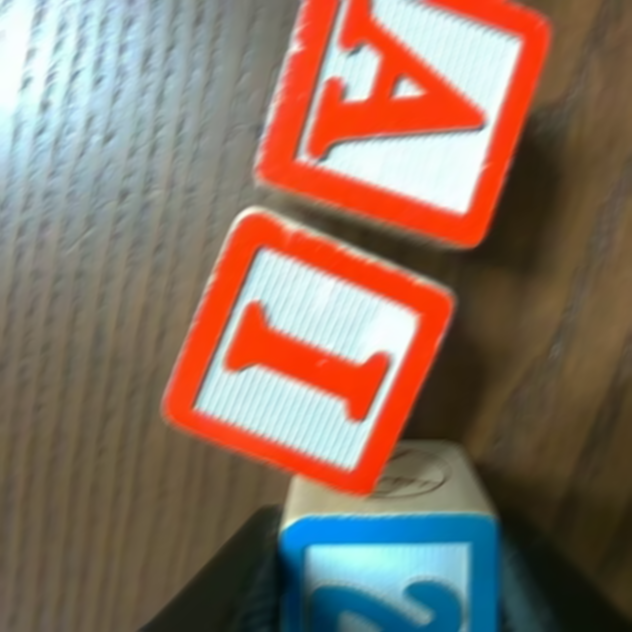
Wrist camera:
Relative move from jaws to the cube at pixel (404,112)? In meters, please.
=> 0.003 to the right / 0.065 up / 0.006 forward
